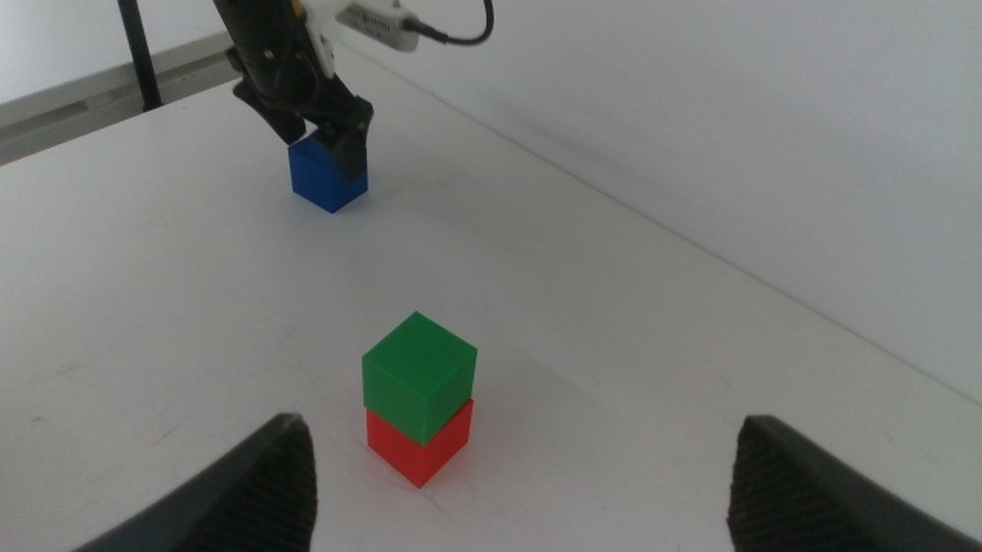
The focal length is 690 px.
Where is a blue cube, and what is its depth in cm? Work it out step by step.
Pixel: (322, 184)
Endpoints: (288, 153), (354, 198)
Size in pixels = √((354 - 288)² + (198 - 153)²) = 80 px
Actual size ≈ 7.1 cm
Distance from the camera = focal length · actual size / size in pixels = 690 · 7.1 / 80 = 61.2 cm
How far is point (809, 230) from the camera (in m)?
0.613
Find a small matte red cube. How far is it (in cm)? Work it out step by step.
Pixel: (418, 460)
Endpoints: (373, 450), (466, 440)
Size in pixels = √((466 - 373)² + (450 - 440)²) = 94 px
Actual size ≈ 6.5 cm
Distance from the camera = focal length · actual size / size in pixels = 690 · 6.5 / 94 = 47.7 cm
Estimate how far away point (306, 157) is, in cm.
63.0
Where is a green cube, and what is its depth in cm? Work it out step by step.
Pixel: (418, 367)
Endpoints: (385, 421), (448, 331)
Size in pixels = √((448 - 385)² + (421 - 331)²) = 110 px
Actual size ≈ 7.2 cm
Distance from the camera = focal length · actual size / size in pixels = 690 · 7.2 / 110 = 45.2 cm
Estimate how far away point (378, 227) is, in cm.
64.2
